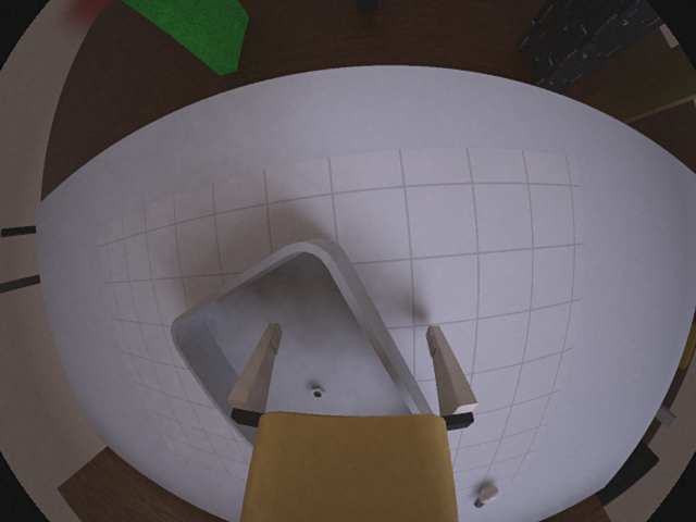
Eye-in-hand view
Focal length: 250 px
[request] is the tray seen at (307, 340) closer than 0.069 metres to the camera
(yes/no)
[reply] no
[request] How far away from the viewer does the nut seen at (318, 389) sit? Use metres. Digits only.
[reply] 0.163
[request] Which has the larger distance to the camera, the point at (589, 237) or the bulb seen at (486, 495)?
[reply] bulb seen at (486, 495)
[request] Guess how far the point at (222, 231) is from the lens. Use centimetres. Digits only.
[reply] 16.4
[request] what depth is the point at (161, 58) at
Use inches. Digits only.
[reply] 36.8
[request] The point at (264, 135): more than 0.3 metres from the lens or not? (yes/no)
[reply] no
